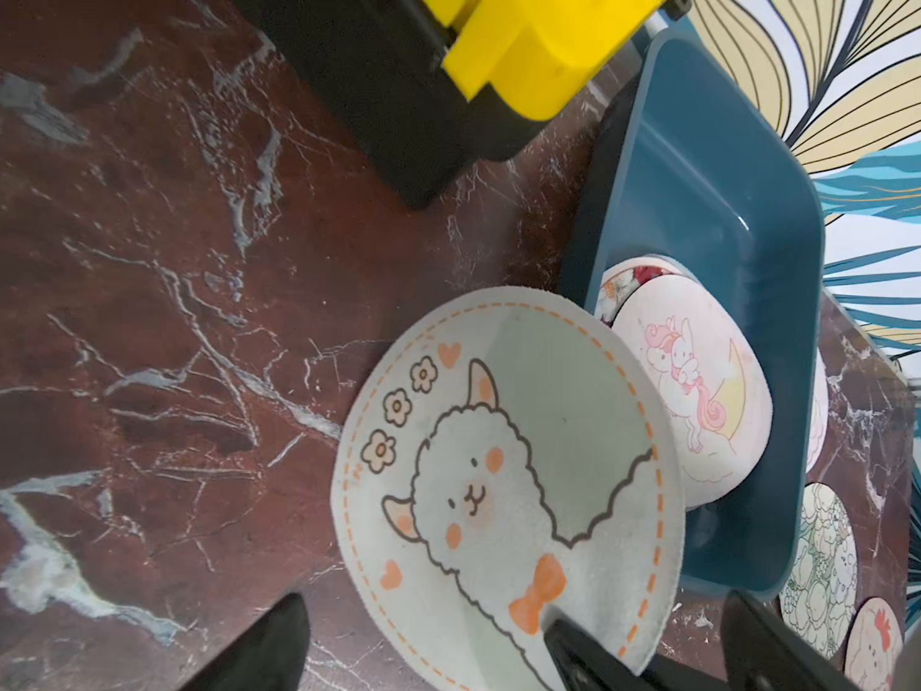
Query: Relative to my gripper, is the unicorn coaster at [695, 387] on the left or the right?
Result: right
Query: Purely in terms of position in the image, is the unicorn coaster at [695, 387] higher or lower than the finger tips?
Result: higher
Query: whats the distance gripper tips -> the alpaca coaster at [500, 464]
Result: approx. 84 mm
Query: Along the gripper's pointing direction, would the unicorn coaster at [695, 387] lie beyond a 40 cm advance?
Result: no
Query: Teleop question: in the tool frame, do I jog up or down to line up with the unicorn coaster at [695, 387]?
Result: down
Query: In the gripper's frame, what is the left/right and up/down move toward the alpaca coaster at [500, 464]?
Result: 6 mm to the left and 26 mm down
